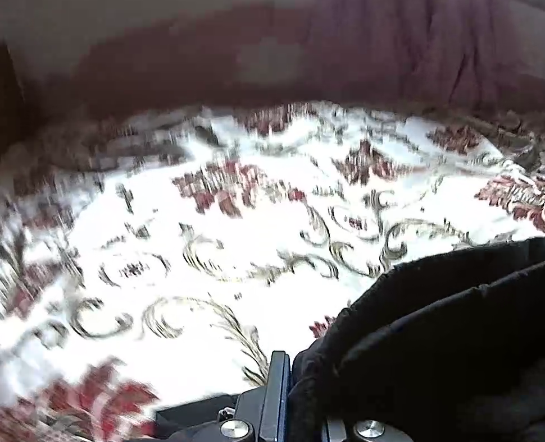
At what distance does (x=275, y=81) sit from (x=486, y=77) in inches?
26.38

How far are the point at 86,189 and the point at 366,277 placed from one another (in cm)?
65.8

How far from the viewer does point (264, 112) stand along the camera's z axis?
82.0cm

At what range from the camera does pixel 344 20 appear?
2.929 ft

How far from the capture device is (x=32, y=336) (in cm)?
25.0

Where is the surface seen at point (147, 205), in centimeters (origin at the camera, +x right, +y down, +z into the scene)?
(-16.7, -2.4, 44.7)

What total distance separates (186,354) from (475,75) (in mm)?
1095

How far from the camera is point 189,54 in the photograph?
3.310ft

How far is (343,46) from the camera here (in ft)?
3.068

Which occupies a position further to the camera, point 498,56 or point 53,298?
point 498,56

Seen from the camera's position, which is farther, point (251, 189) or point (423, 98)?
point (423, 98)

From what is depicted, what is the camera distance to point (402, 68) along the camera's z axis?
36.59 inches

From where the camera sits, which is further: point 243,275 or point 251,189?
point 251,189

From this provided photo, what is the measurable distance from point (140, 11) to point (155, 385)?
1.135 m

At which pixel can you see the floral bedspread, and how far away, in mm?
[203,243], 377 mm

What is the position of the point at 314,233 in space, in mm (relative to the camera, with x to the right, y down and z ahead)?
(51, 15, 422)

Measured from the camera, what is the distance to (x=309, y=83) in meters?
1.023

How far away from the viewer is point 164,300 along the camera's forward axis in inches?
11.76
